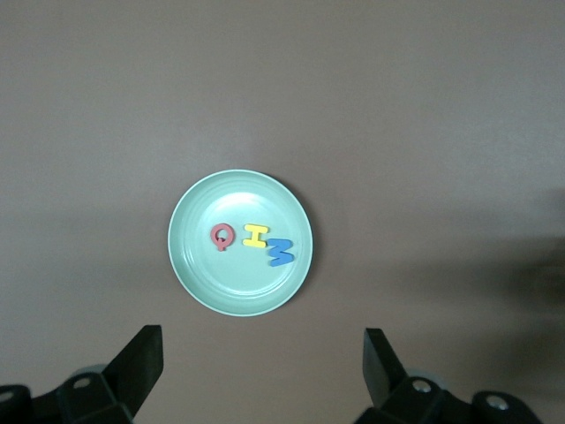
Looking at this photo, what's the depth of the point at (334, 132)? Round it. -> 46 cm
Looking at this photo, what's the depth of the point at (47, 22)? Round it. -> 49 cm
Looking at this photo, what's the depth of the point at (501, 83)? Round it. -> 43 cm
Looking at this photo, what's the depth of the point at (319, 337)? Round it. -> 48 cm
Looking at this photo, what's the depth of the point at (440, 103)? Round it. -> 44 cm
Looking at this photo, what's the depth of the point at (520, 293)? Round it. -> 45 cm
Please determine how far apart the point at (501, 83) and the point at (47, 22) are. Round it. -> 63 cm
